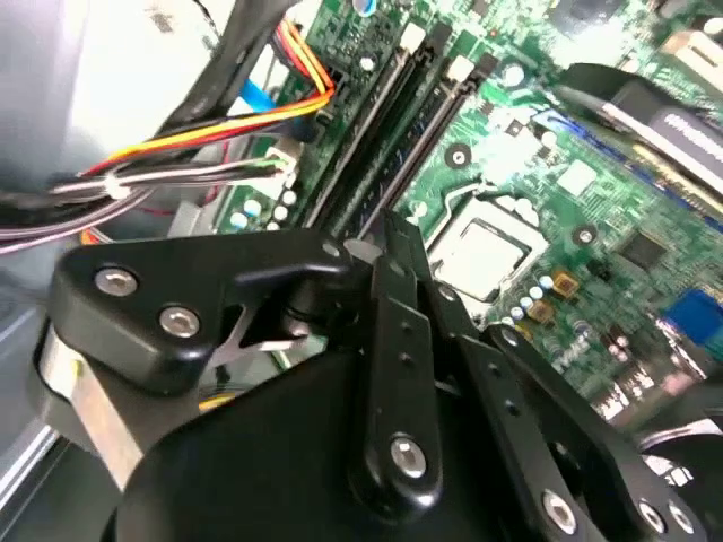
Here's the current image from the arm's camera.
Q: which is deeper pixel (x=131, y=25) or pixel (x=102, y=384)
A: Pixel (x=131, y=25) is more distant.
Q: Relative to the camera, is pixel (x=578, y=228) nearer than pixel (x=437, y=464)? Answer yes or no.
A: no
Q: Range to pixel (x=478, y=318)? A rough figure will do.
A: Somewhere near 24 centimetres.
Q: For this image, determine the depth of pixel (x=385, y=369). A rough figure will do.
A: It's 8 centimetres away.
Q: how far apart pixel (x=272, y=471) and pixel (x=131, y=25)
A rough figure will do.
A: They're about 21 centimetres apart.
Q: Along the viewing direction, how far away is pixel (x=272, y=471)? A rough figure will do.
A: Around 6 centimetres.
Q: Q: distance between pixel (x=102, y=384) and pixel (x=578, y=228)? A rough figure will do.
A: About 21 centimetres apart.
